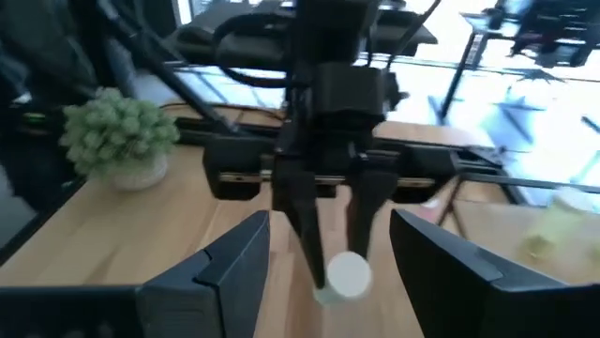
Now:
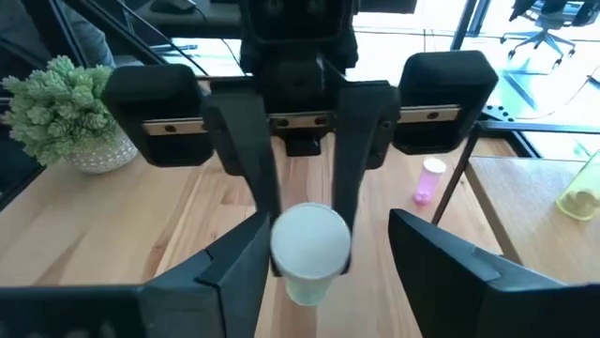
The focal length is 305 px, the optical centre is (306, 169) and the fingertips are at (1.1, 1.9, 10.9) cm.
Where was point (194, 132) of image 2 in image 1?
[255, 182]
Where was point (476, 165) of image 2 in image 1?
[461, 208]
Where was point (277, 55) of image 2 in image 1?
[323, 140]
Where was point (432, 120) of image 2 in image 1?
[416, 186]
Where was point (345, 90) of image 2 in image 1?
[367, 172]
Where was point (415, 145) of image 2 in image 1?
[404, 198]
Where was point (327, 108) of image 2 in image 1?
[348, 174]
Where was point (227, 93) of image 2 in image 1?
[286, 161]
